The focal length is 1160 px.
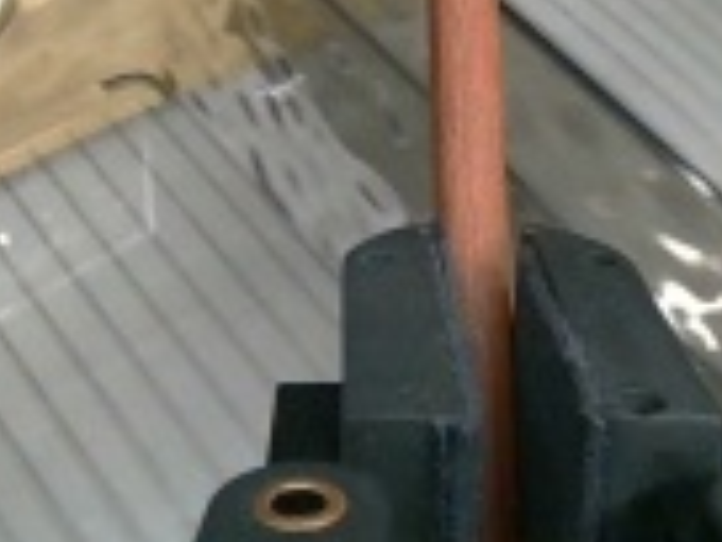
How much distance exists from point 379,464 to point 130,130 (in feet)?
0.725

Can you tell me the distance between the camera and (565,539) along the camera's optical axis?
3.22 inches

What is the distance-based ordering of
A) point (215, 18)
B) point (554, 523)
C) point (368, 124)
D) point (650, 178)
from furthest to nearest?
1. point (215, 18)
2. point (368, 124)
3. point (650, 178)
4. point (554, 523)

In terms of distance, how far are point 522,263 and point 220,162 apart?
18.8 cm

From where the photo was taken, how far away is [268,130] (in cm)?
26.2

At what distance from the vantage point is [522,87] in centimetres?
21.7

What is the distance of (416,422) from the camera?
77mm

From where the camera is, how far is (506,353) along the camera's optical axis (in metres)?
0.100

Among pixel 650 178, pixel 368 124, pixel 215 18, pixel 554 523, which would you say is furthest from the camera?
pixel 215 18

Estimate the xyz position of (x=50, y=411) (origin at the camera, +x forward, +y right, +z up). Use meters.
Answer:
(0.241, -0.064, -0.029)

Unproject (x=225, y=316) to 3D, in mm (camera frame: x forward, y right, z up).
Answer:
(257, -30, -10)

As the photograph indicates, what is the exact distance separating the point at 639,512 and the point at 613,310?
0.019 metres

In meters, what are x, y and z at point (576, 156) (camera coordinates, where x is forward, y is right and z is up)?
(0.213, 0.040, 0.021)

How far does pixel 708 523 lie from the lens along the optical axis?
7.1cm

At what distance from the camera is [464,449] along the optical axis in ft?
0.255

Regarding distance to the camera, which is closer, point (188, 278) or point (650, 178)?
point (650, 178)

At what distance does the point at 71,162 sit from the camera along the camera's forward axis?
27.8 cm

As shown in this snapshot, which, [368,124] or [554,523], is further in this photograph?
[368,124]

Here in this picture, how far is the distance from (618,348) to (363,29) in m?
0.135

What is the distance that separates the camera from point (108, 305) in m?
0.257

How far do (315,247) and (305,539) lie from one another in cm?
20.1

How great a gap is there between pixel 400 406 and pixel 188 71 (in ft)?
0.703
